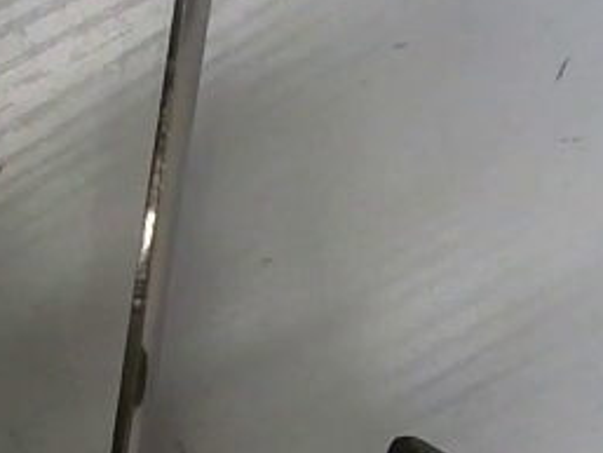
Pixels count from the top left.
Operator: Depth to the spot at pixel (564, 437), please. Answer in cm. Number only.
Robot: 16.7
Operator: What's the depth to the spot at pixel (585, 264), in cm? Number only.
Robot: 16.4
Operator: How far back from the lens is the spot at pixel (252, 308), in cm? Number only.
Robot: 15.6
Operator: What's the range from the camera to the spot at pixel (559, 214), in cm? Number only.
Robot: 16.2
